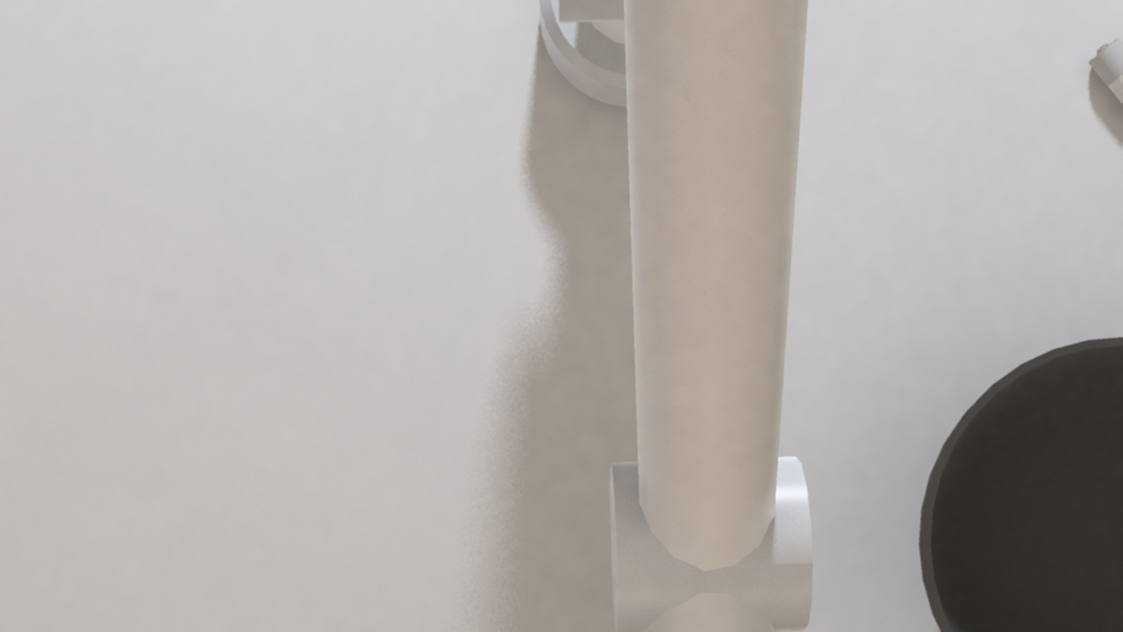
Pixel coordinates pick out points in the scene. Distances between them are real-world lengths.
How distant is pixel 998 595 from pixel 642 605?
0.569ft

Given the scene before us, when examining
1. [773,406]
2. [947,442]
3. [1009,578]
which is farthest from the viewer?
[1009,578]

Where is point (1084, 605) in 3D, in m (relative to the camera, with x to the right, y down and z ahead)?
(0.192, 0.106, 0.654)

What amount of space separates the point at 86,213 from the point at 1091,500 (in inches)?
15.37

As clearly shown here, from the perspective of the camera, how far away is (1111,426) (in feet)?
2.147

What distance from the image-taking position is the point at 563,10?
0.584m

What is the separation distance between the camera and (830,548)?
0.660 meters

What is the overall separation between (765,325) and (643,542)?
0.345 ft

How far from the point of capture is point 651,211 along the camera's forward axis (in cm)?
43.8

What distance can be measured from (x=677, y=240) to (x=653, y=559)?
13.8cm

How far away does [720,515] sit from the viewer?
52.0cm

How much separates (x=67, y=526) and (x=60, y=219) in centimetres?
11.5

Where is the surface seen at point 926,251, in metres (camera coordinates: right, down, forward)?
(0.138, -0.024, 0.674)

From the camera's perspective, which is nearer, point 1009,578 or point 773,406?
point 773,406

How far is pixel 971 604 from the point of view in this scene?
0.642 meters

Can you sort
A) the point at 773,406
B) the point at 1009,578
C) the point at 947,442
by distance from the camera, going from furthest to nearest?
the point at 1009,578 > the point at 947,442 > the point at 773,406

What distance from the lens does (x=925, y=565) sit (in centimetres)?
59.9

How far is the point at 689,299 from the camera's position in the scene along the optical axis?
45.2 cm

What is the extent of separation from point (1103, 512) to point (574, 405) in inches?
7.83

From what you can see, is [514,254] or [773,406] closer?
[773,406]

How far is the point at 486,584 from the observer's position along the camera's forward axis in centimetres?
65.8

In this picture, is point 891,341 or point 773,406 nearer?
point 773,406

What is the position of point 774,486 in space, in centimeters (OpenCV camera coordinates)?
(6.3, 5.1, 53.0)
